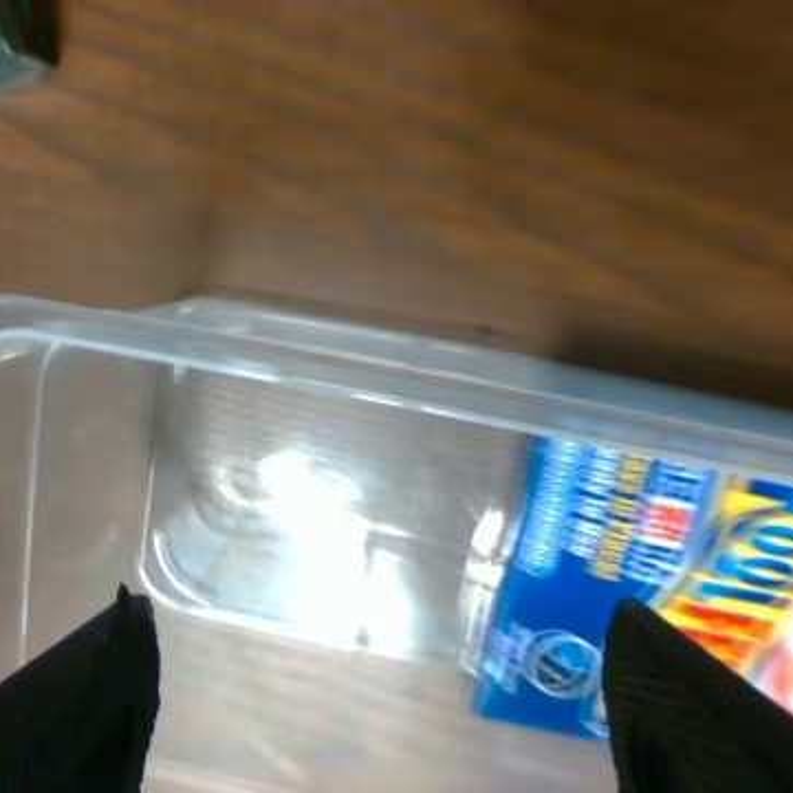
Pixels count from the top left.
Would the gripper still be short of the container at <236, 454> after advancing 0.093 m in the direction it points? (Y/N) Y.
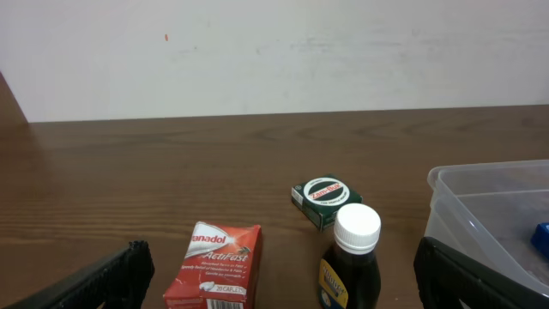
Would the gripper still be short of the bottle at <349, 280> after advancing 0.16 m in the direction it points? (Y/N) N.
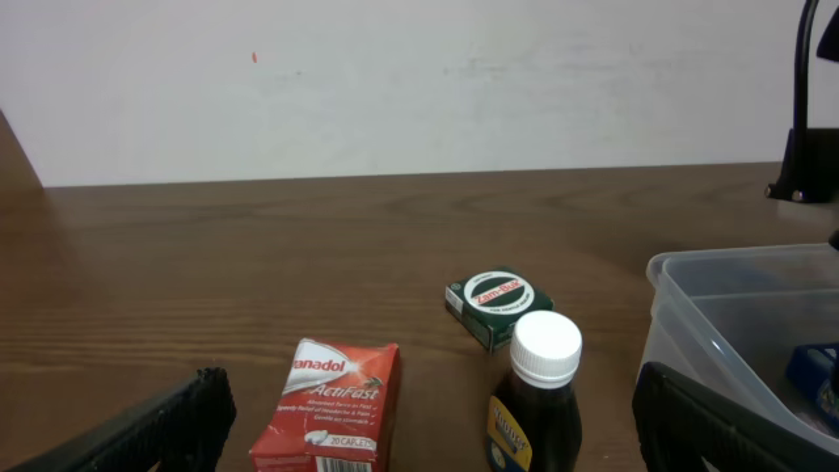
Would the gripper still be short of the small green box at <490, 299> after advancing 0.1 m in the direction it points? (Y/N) Y.
